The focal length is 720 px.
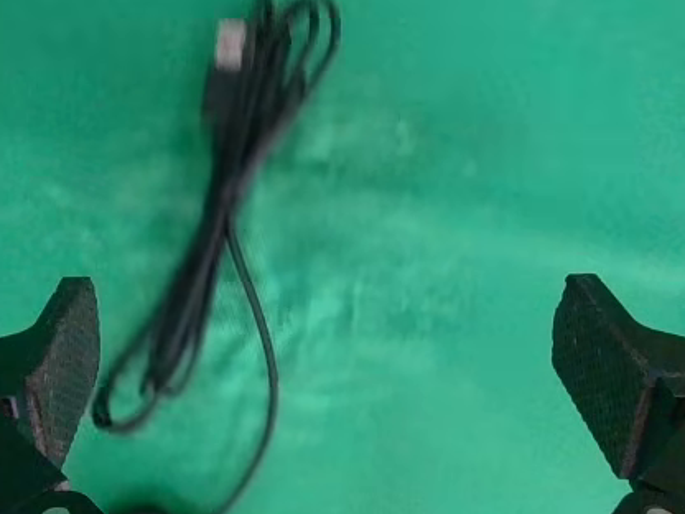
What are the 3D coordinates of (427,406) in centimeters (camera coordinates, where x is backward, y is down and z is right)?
(-25.4, 5.2, 2.9)

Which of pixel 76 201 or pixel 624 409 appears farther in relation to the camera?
pixel 76 201

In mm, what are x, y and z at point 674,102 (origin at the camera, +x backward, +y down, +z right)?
(-272, -56, 120)

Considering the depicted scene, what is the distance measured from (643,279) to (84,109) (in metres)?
0.207

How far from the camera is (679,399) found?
11.0 centimetres

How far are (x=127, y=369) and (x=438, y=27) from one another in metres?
0.148

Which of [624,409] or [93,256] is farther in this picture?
[93,256]

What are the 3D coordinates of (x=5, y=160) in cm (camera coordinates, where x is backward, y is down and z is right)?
(-19.9, -2.8, -9.7)

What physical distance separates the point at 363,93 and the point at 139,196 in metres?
0.078

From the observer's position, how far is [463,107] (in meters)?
0.244

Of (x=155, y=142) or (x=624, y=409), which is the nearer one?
(x=624, y=409)

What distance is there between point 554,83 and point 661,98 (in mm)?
45

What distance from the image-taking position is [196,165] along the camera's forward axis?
0.712ft

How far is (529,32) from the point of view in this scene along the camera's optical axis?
0.818 ft

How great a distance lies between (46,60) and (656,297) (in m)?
0.229

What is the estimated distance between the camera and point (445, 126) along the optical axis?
243 mm

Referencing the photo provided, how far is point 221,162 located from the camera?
8.54 inches

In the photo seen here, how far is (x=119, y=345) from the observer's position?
8.56 inches

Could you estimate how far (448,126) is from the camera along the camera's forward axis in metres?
0.243

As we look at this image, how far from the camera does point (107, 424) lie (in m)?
0.219

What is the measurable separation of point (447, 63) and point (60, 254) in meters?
0.138
